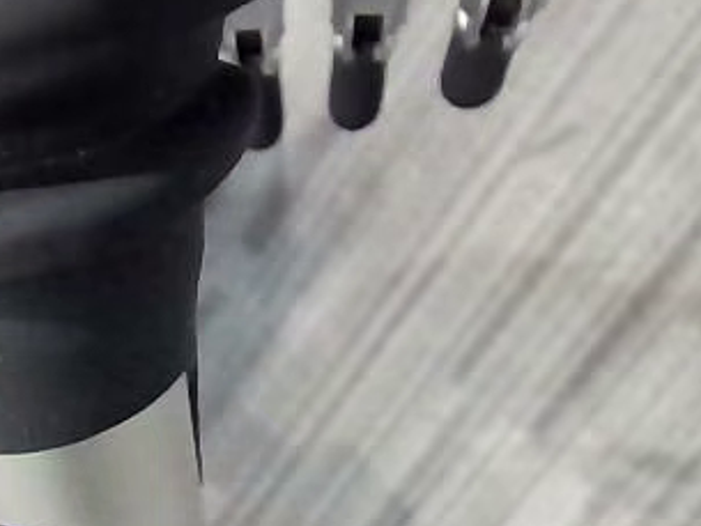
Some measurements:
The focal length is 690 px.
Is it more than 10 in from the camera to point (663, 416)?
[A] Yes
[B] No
A
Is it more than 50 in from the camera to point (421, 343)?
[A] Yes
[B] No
B
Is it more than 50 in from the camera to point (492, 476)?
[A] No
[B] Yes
A
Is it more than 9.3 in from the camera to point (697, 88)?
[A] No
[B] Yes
B
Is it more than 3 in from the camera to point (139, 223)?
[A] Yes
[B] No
B
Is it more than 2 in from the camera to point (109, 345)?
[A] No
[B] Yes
B
